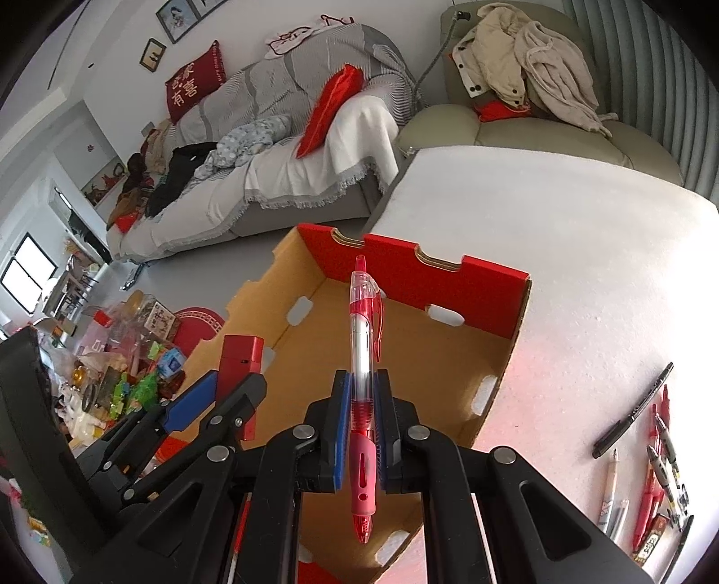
Taking depth into account, the surface at (317, 309) and the surface at (468, 164) are 37 cm apart.
The scene depth at the surface at (452, 367) is 24 cm.
In the comparison between the surface at (126, 258) and the surface at (428, 325), the closer to the camera is the surface at (428, 325).
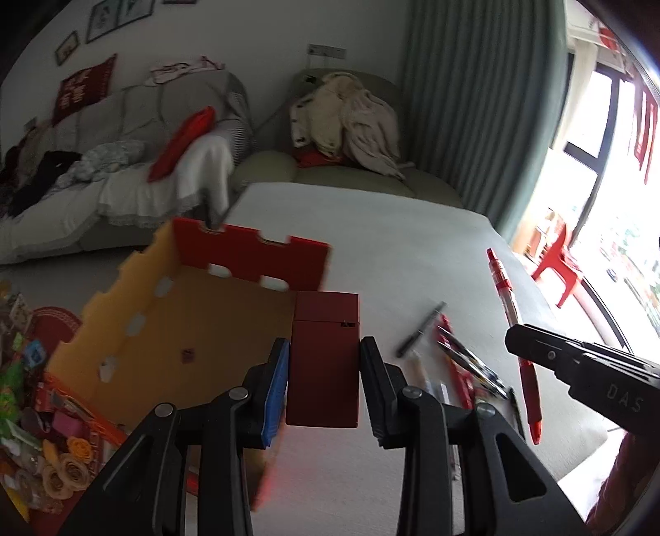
Taking depth into account, the surface at (295, 413) and the surface at (320, 162) are 122 cm apart.
The scene depth at the surface at (309, 261) is 33 cm.
In the comparison between the surface at (324, 338) and the surface at (224, 409), the closer to the camera is the surface at (224, 409).
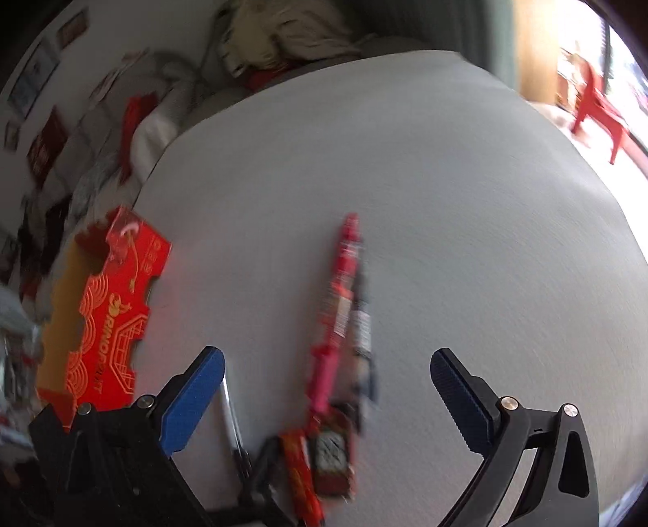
Taking depth into account, the surface at (205, 206) and the surface at (322, 105) are 22 cm apart.
The scene depth at the surface at (426, 326) is 14 cm.
In the comparison between the surface at (293, 266) and the surface at (505, 364), the closer to the camera is the surface at (505, 364).
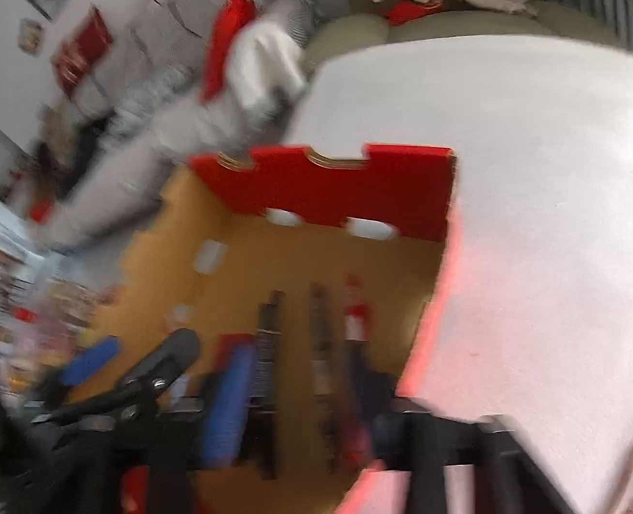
Taking depth into account, the surface at (145, 84) and the surface at (437, 476) are 174 cm apart.
The scene depth at the surface at (437, 476) is 5 cm.
In the comparison between the surface at (87, 110) and the surface at (276, 412), the closer to the camera is the surface at (276, 412).
